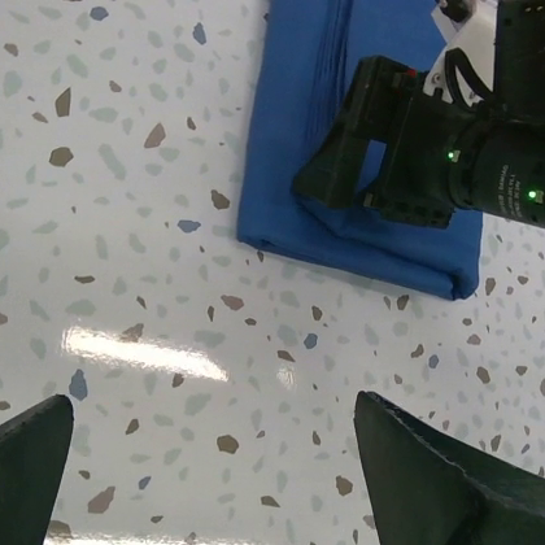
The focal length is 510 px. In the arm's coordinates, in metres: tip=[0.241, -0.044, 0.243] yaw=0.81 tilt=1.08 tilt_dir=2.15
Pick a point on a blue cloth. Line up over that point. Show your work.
Blue cloth: pixel (318, 39)
Going straight down, the gripper lands at: (90, 406)
Offset right in the picture ≈ 0.171 m
Offset up in the picture ≈ 0.326 m
Picture right, in the arm's axes = (cos(yaw), sin(yaw)) = (cos(0.81), sin(0.81)) = (0.689, 0.724)
Picture up, in the arm's axes = (-sin(yaw), cos(yaw)) = (-0.724, 0.689)
Move = offset right × picture right + offset up × picture up = 0.171 × (0.689, 0.724) + 0.326 × (-0.724, 0.689) = (-0.118, 0.348) m
Goal = tip + move = (0.241, -0.044) + (-0.118, 0.348) = (0.123, 0.304) m
Length of the move = √((-0.118)² + 0.348²) = 0.367 m
Lined up before moving (within 0.02 m)? 0.367 ≥ 0.02, so no
